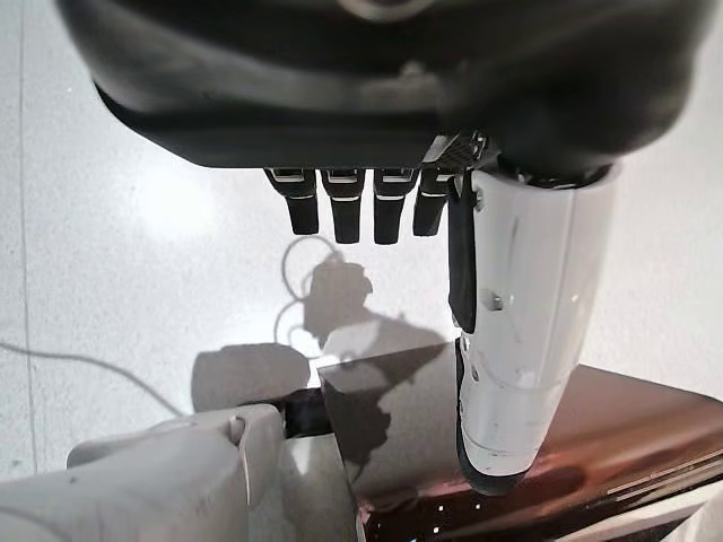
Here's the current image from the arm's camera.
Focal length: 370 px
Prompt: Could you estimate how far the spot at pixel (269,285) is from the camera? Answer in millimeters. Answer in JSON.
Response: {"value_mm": 543}

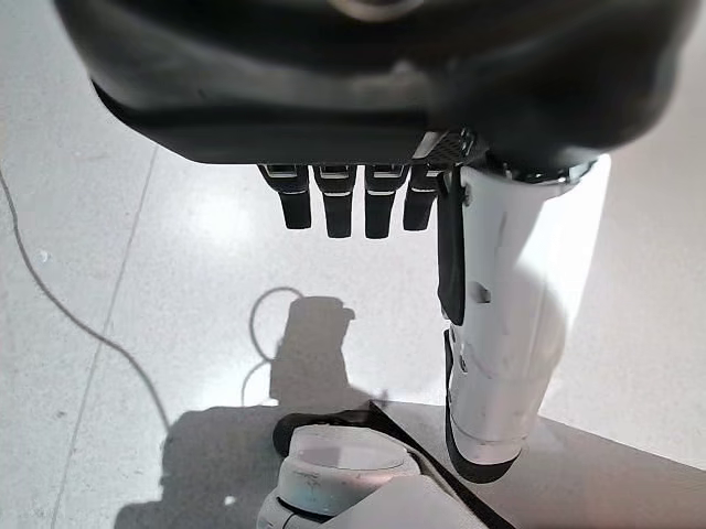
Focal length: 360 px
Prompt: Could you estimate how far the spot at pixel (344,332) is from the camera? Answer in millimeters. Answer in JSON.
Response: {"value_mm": 524}

